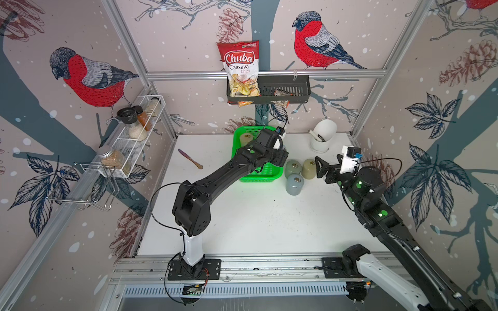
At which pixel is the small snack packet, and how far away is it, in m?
(279, 93), 0.925 m
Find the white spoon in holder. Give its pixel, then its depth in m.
(318, 138), 1.065 m
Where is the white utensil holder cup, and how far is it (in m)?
(327, 128), 1.077 m
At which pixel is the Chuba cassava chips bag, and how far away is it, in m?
(242, 73), 0.851 m
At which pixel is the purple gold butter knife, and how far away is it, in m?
(183, 153), 1.130 m
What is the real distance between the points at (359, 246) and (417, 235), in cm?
33.9
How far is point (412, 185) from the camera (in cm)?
82.0
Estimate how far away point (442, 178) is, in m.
0.689
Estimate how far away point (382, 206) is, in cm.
52.4
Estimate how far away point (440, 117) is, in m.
0.691
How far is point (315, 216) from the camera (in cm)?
89.2
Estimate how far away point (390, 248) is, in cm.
48.2
